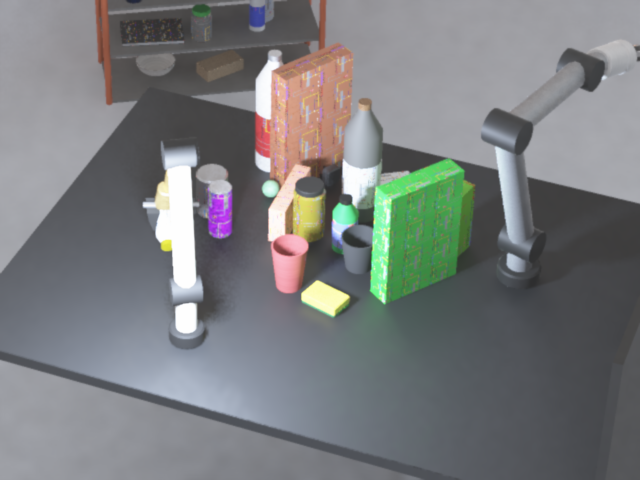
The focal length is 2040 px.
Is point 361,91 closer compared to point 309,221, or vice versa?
point 309,221

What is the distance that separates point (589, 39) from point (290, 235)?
248.6 cm

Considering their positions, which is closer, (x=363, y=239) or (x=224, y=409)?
(x=224, y=409)

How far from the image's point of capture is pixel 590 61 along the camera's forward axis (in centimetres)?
446.1

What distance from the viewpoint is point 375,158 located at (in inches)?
182.66

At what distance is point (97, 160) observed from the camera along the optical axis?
16.104 ft

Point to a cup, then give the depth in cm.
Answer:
(358, 248), 453.4 cm

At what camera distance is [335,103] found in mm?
4776

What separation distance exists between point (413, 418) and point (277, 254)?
502mm

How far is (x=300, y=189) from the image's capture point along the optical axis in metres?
4.600

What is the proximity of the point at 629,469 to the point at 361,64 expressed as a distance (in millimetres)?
2516

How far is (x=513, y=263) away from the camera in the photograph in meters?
4.550

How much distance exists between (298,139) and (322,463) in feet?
2.922

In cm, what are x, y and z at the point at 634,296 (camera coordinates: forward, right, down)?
(455.6, 70.2, 12.6)

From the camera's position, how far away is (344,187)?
471.0 cm

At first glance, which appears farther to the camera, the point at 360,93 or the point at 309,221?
the point at 360,93

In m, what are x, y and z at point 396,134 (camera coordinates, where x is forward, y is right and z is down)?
(6.275, 0.235, -0.324)

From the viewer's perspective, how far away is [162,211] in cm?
457.0
